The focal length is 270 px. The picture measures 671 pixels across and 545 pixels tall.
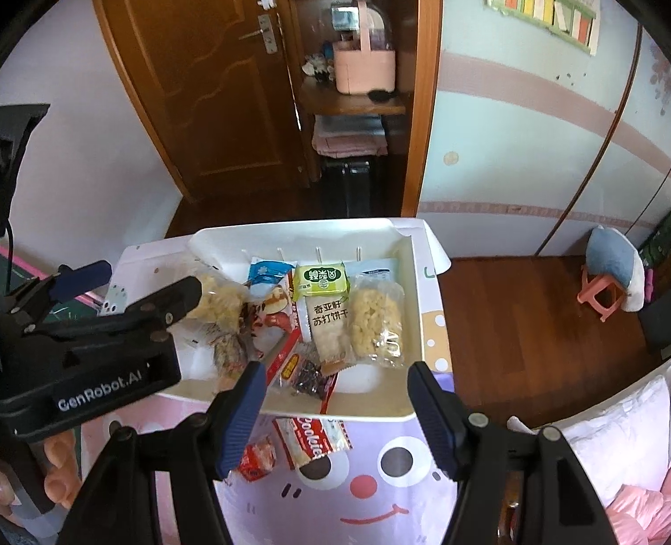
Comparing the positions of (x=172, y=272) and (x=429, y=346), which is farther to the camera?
(x=172, y=272)

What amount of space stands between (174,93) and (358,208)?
1117 mm

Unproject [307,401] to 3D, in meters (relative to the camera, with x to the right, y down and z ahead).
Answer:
(-0.033, 0.153, 0.294)

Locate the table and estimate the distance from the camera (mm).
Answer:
(380,517), 223 mm

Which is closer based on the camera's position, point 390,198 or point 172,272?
point 172,272

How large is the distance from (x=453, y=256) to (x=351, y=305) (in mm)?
1015

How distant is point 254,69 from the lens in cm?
90.7

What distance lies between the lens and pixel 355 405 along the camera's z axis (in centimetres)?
29.2

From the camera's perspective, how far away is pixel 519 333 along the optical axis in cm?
97.6

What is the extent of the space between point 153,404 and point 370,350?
0.348 metres

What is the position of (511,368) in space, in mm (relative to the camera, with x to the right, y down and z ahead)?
(729, 383, 898)

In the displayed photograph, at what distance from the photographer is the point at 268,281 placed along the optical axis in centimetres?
38.5

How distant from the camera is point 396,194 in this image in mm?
929

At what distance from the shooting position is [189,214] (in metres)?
1.506

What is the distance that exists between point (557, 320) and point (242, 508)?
4.666 feet

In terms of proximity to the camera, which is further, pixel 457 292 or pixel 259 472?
pixel 457 292

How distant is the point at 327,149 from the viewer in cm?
95.0

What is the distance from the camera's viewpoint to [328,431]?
28.0 cm
